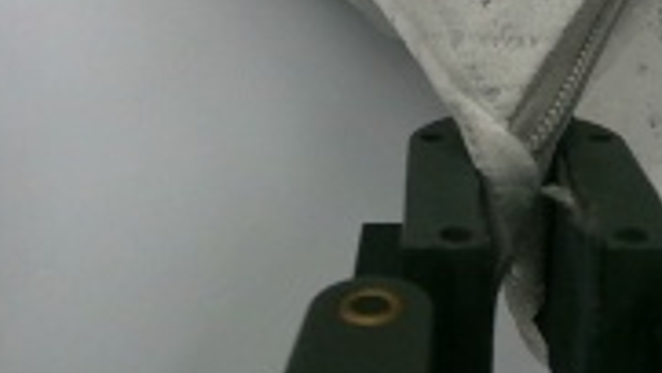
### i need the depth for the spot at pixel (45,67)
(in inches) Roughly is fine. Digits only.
9

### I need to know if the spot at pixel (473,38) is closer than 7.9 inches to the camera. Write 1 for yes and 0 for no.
1

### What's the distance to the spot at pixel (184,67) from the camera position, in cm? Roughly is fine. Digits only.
22

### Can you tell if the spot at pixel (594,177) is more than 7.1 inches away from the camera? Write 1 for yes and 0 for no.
0

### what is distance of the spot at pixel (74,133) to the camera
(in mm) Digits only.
217

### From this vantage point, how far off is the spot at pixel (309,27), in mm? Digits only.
225

